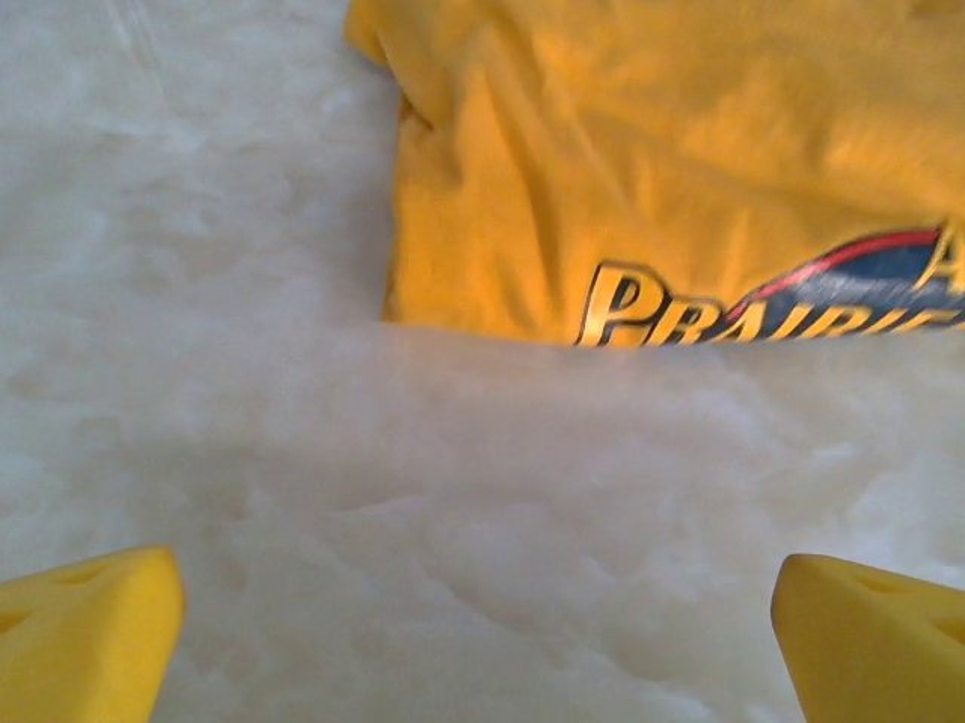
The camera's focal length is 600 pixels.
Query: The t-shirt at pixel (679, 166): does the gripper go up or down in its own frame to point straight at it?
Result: up
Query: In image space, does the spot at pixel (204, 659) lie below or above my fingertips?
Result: below
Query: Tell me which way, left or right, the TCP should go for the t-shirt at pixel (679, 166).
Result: right
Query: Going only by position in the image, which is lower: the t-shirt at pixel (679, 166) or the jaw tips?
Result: the jaw tips
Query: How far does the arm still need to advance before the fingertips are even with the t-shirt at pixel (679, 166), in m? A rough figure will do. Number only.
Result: 0.10
